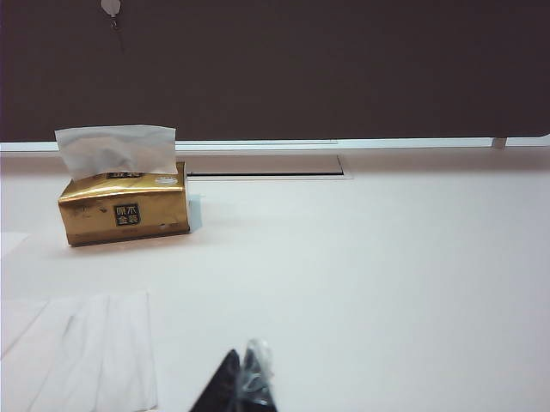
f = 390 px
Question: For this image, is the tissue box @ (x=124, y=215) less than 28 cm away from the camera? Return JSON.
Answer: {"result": false}

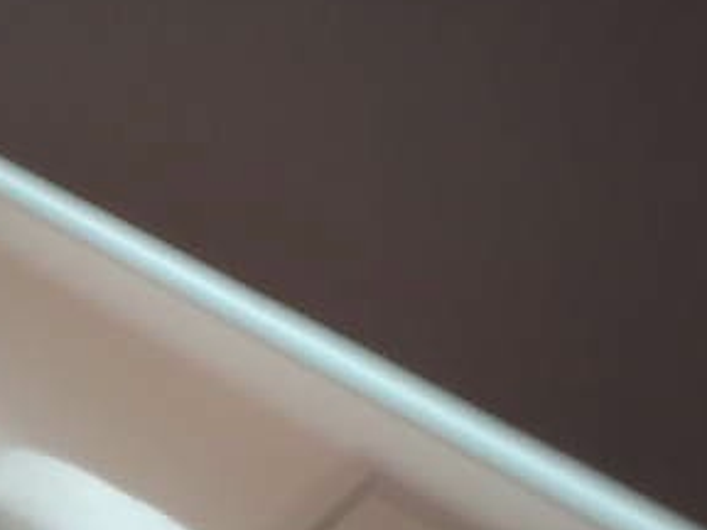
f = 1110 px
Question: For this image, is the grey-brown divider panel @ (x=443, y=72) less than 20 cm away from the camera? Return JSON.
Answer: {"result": false}

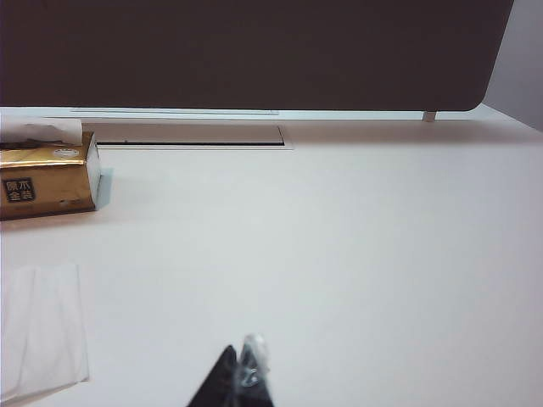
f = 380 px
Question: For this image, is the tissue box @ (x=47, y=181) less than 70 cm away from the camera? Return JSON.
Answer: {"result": true}

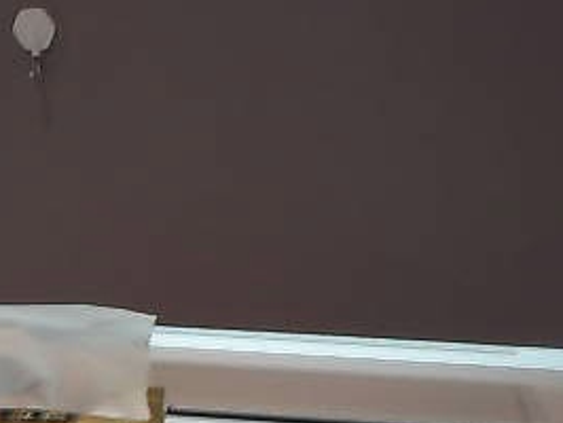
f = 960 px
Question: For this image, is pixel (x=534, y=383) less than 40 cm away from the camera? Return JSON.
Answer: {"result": false}

